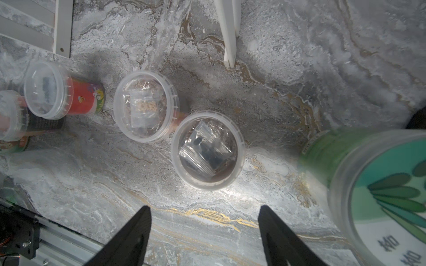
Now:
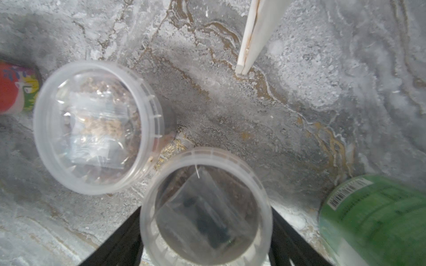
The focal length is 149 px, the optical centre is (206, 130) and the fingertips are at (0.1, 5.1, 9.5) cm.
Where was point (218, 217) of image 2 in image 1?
[214, 149]
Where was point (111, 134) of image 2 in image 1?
[151, 109]
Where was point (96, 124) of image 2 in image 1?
[143, 104]
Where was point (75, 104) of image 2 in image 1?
[132, 95]
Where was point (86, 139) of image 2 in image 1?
[138, 114]
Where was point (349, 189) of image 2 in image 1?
[315, 138]
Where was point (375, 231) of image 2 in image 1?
[319, 155]
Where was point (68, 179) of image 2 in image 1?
[131, 137]
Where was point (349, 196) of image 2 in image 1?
[313, 142]
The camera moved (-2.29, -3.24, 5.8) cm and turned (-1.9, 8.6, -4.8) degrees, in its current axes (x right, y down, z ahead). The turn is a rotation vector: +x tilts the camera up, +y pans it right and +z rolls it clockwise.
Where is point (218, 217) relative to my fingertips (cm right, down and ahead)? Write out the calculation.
Same point in image 1: (214, 149)
Lens distortion: small
Corrected for the turn = (214, 149) rotated by (1.9, -8.6, 4.8) degrees = (190, 144)
Parallax in y = 144 - 217 = -73 px
Pixels from centre = 144 - 130 = 14 px
Depth = (focal length * move down - pixels from centre * move ahead) / parallax = (149 * (-3.24) - 14 * 5.8) / (-73) = (-482.76 - 81.2) / (-73) = -563.96 / (-73) = 7.7 cm
Right of the camera: about 0.6 cm
Down from the camera: about 4.2 cm
From the fingertips = (right, down, depth) - fingertips = (0.6, 4.2, 7.7) - (0.1, 5.1, 9.5) = (0.5, -0.9, -1.8) cm
Is that point where the fingertips would close? maybe
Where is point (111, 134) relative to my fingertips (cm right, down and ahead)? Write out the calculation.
Same point in image 1: (151, 109)
Lens distortion: small, but non-square pixels can throw off triangulation
Depth by eye: about 8.3 cm
Right of the camera = (x - centre x) * depth / focal length = (111 - 206) * 8.3 / 149 = -5.3 cm
Down from the camera = (y - centre y) * depth / focal length = (134 - 130) * 8.3 / 149 = 0.2 cm
From the fingertips = (right, down, depth) - fingertips = (-5.3, 0.2, 8.3) - (0.1, 5.1, 9.5) = (-5.4, -4.9, -1.2) cm
Is that point where the fingertips would close? no
